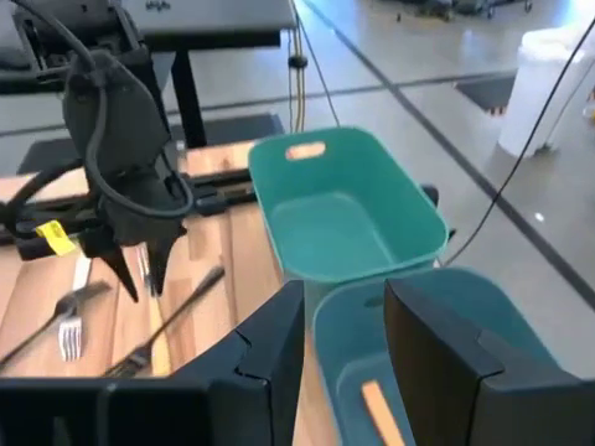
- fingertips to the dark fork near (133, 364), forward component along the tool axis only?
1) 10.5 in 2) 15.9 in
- 1
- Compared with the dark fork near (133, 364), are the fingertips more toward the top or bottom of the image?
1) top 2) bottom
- 1
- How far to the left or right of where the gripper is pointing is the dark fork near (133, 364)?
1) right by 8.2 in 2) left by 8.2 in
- 2
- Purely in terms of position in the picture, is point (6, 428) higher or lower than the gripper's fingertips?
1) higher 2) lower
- 2
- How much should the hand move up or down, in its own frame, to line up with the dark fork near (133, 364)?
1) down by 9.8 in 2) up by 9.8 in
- 1
